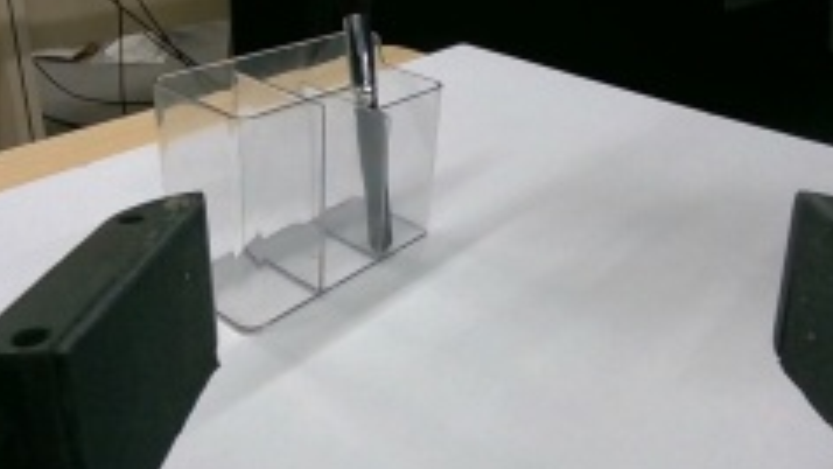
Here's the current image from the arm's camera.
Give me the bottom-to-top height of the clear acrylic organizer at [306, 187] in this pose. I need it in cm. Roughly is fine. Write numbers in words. Ten centimetres.
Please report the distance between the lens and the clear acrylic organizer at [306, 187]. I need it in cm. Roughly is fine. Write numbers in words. Thirty-two centimetres.
